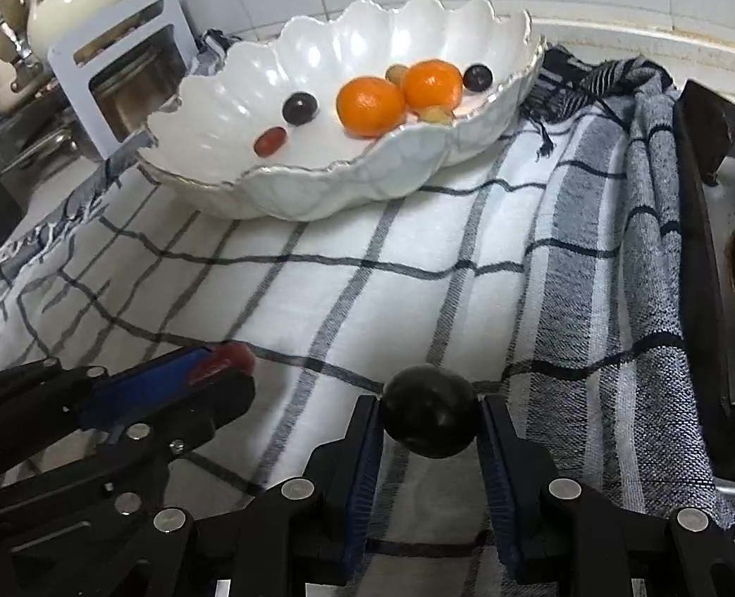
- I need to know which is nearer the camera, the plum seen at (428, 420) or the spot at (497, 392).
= plum seen at (428, 420)
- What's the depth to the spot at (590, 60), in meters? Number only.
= 0.301
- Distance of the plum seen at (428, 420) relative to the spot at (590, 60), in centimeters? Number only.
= 35.5
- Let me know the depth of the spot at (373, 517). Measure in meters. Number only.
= 0.146
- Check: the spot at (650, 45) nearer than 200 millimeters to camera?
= no
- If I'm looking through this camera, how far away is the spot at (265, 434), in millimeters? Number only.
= 181
